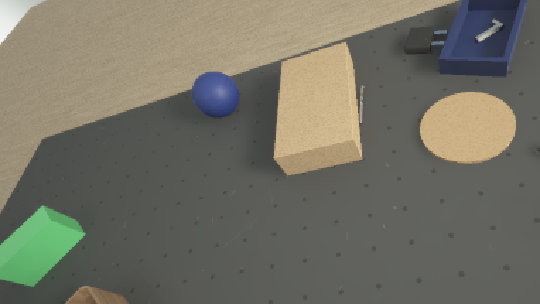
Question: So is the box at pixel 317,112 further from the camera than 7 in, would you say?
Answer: yes

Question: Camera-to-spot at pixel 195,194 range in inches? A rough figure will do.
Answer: 18 in

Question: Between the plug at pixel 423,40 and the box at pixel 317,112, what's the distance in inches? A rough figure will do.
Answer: 7 in

